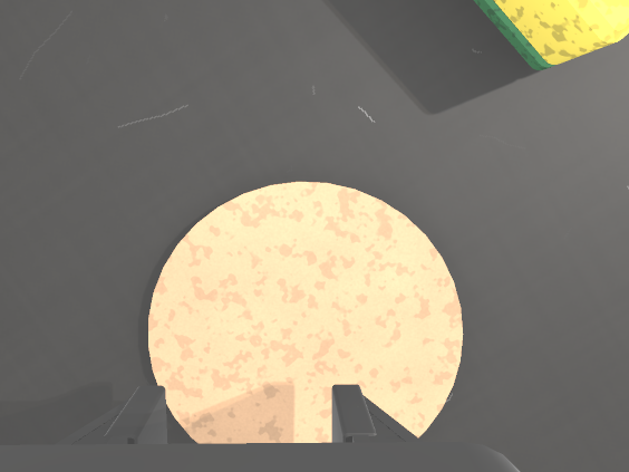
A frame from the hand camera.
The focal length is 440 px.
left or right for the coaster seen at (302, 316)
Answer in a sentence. I'm going with right.
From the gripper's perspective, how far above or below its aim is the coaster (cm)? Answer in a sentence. That's 2.3 centimetres up, gripper frame.
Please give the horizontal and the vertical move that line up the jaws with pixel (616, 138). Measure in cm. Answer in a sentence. Translate 10.3 centimetres right and 7.4 centimetres up.
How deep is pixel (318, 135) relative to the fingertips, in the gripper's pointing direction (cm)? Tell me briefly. Pixel (318, 135): 1.8 centimetres.
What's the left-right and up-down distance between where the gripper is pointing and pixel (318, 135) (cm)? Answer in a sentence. That's 1.9 centimetres right and 7.5 centimetres up.
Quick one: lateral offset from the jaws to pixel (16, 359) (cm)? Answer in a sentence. That's 7.3 centimetres left.
